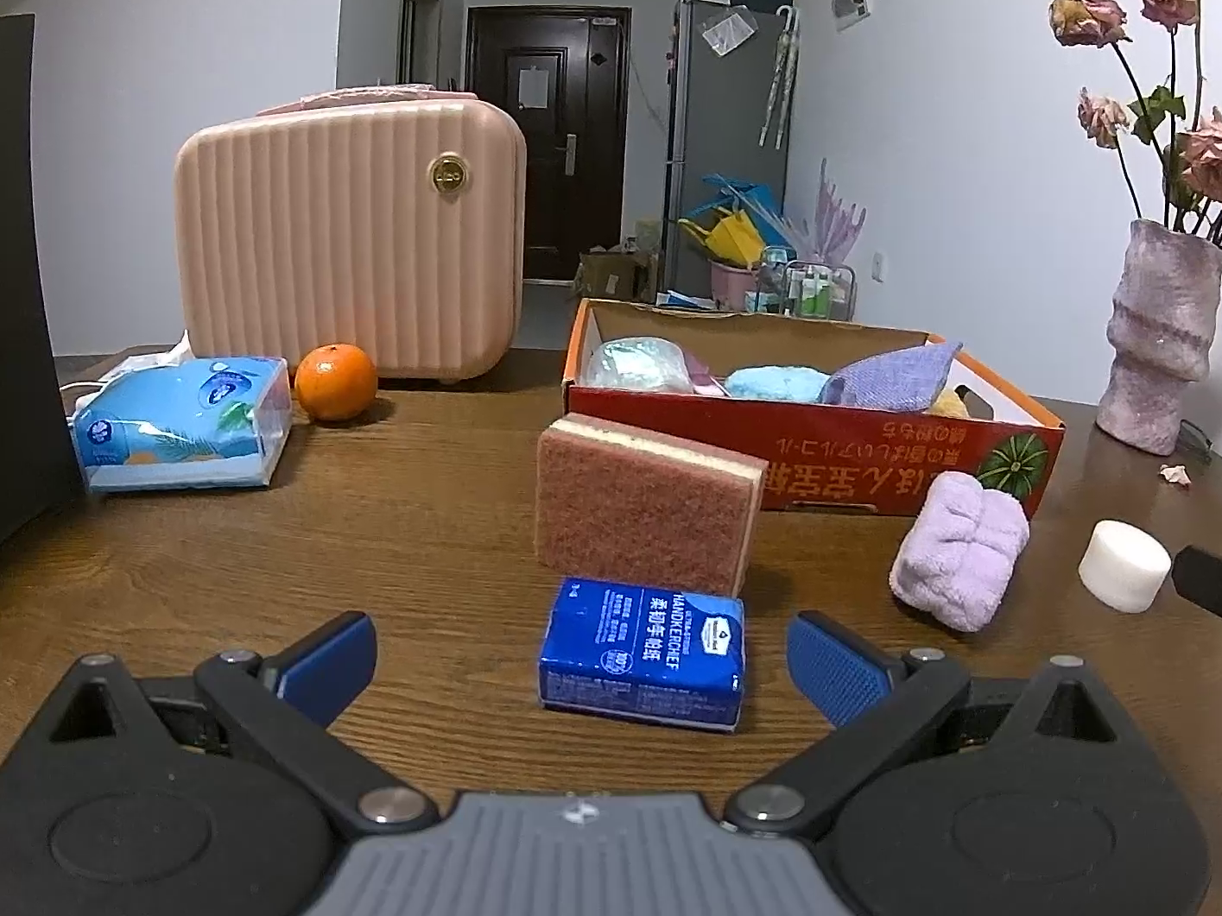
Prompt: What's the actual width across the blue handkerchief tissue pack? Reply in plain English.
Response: 2.9 inches wide.

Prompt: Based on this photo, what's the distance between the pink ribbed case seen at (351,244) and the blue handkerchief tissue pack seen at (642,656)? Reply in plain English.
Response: Estimated: 15.6 inches.

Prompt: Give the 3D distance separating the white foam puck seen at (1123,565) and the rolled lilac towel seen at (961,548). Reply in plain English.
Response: approx 5.3 inches

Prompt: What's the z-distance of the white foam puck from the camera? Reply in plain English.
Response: That's 10.6 inches.

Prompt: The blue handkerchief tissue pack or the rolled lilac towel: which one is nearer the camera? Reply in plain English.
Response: the blue handkerchief tissue pack

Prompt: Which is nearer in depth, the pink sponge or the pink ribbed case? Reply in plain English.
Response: The pink sponge is nearer.

